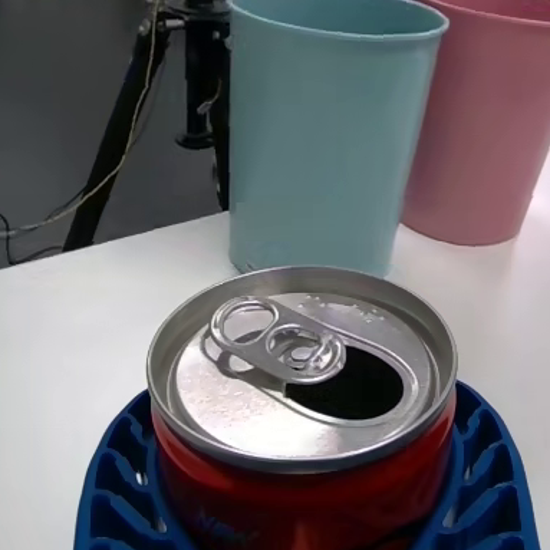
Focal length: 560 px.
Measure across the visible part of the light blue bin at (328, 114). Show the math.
True size ≈ 14.1 cm
Edges: (232, 126), (418, 132)
Apparent size = sqrt((418 - 232)^2 + (132 - 126)^2) = 186 px
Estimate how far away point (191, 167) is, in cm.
250.6
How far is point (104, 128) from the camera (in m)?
2.71
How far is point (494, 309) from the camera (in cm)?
47.3
